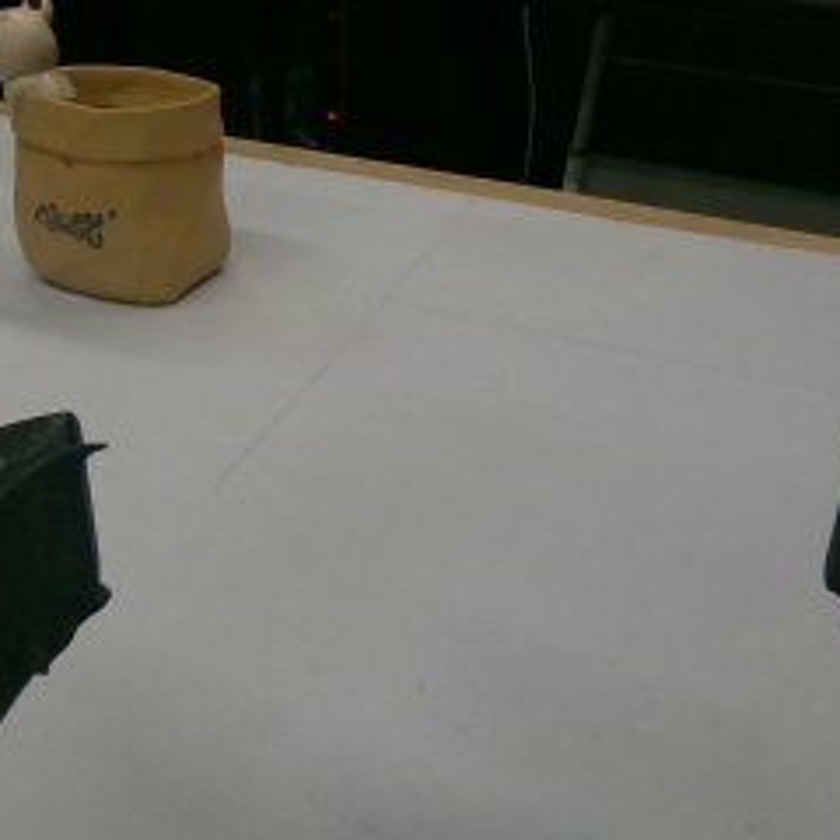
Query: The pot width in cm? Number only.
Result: 7.8
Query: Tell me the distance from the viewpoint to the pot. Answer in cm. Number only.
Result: 27.7
